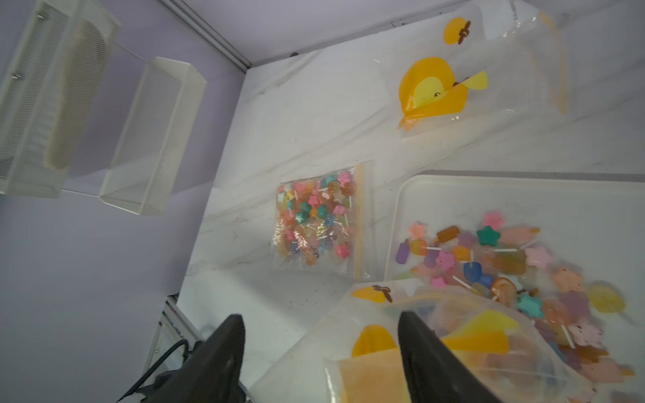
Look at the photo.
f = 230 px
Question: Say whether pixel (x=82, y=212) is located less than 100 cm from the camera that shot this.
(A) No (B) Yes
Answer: (B) Yes

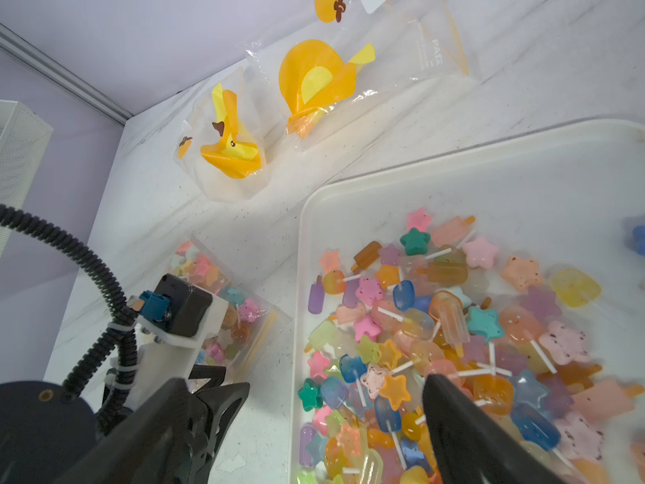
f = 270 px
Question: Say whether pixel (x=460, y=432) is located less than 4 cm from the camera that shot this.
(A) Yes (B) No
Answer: (B) No

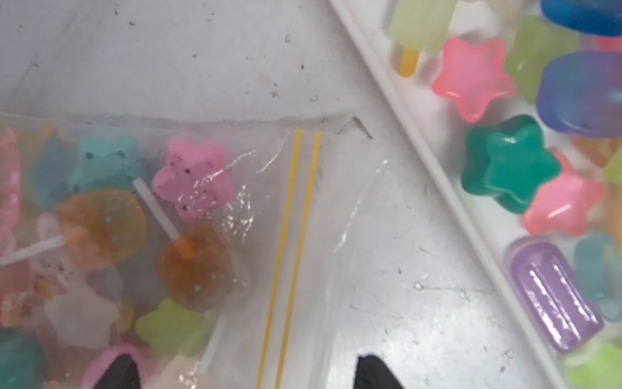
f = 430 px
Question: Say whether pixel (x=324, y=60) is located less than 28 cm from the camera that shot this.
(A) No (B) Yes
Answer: (B) Yes

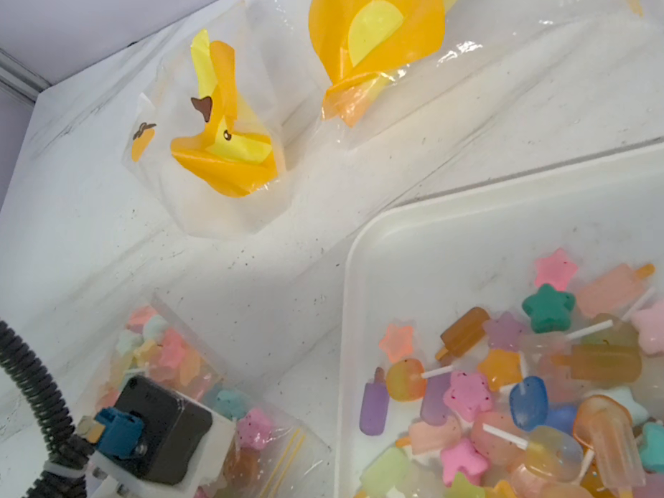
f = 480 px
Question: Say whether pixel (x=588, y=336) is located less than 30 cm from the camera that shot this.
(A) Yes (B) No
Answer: (A) Yes

